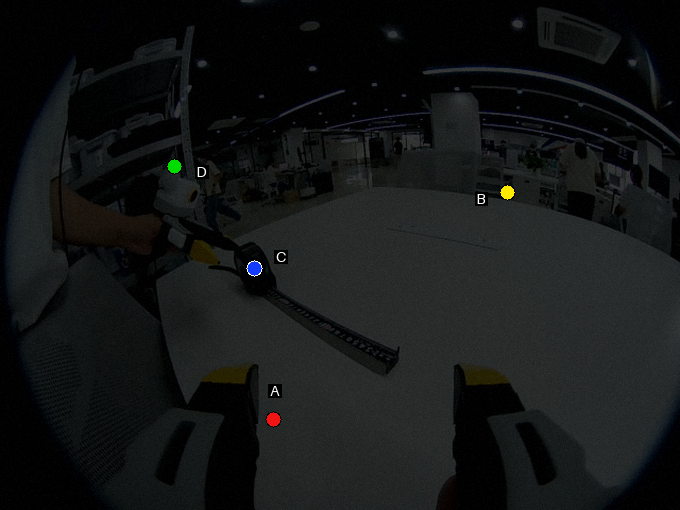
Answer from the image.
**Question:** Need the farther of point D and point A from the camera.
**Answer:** point D

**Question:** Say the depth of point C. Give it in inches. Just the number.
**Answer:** 14.1

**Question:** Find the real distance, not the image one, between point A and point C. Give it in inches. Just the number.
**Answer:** 9.8

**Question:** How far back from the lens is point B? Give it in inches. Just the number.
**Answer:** 100.3

